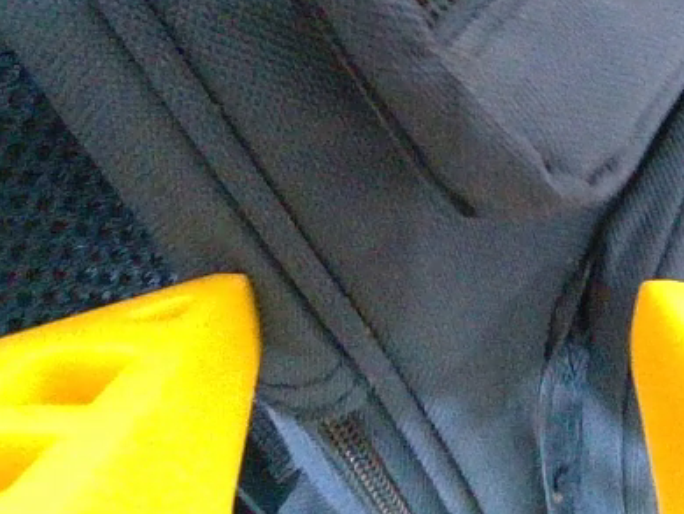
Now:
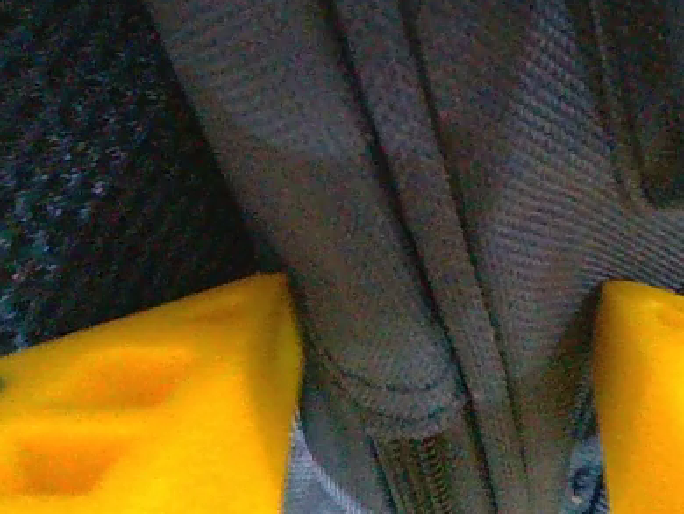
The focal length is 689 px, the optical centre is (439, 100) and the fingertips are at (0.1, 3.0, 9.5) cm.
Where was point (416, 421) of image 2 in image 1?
[329, 409]
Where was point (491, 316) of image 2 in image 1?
[363, 315]
